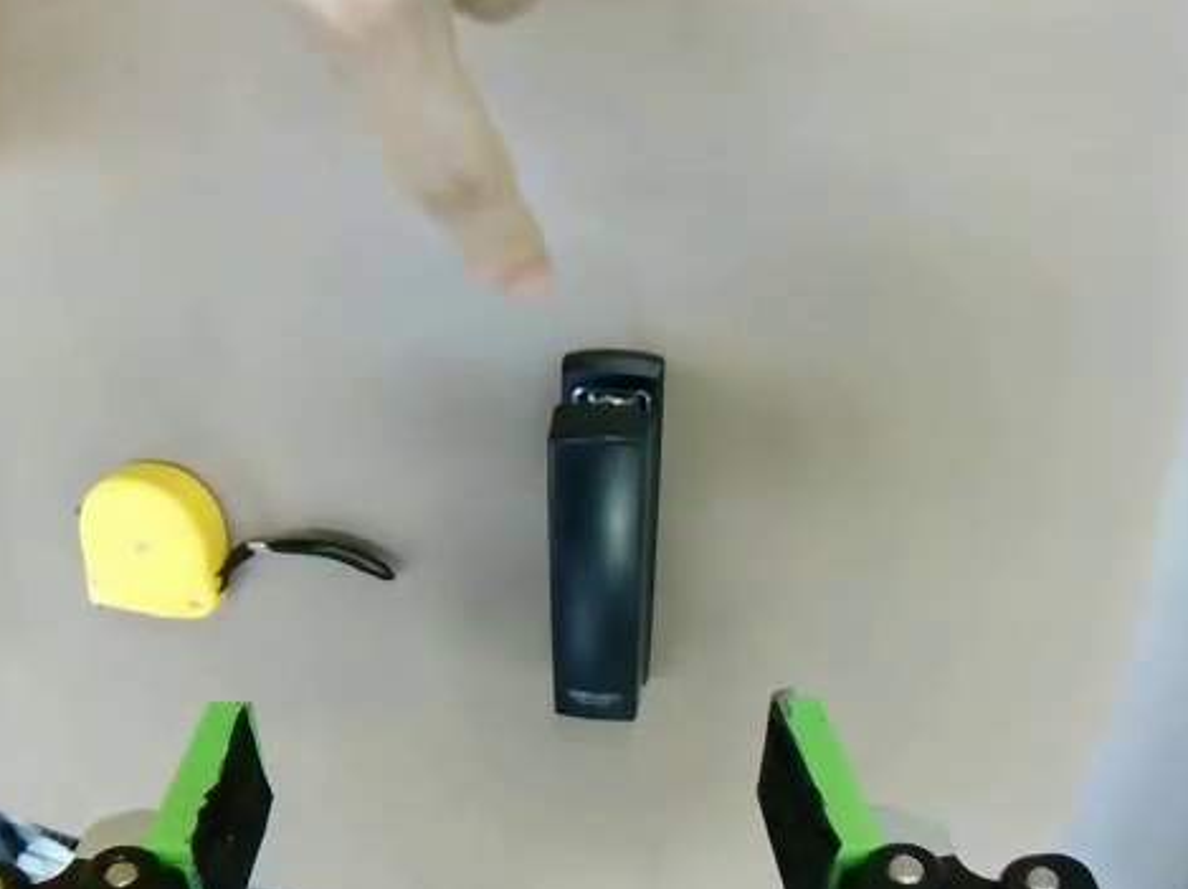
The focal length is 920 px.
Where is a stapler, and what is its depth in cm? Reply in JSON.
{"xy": [604, 533], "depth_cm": 25.4}
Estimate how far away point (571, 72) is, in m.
0.265
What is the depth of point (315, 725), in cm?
36.3
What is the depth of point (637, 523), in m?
0.254
